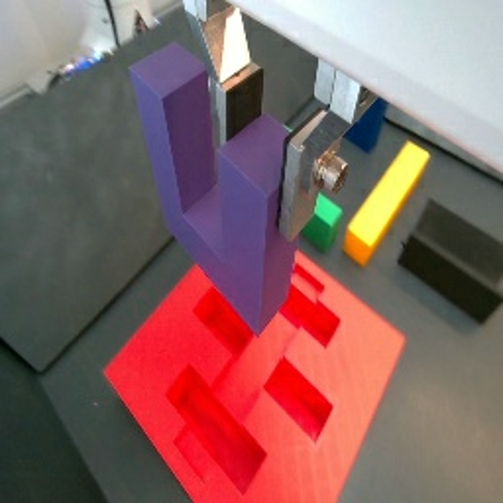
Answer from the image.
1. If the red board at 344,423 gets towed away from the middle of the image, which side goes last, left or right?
left
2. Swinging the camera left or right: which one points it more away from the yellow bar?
left
